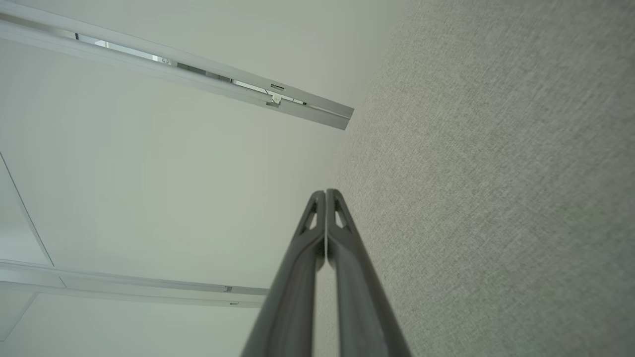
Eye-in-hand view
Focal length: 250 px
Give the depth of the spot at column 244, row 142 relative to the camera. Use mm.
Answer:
~761 mm.
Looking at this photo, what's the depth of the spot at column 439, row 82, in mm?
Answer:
~220 mm.
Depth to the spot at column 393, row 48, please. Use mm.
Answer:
~334 mm.
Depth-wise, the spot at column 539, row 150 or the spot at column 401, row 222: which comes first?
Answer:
The spot at column 539, row 150.
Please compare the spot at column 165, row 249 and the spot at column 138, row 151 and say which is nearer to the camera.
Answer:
The spot at column 138, row 151.
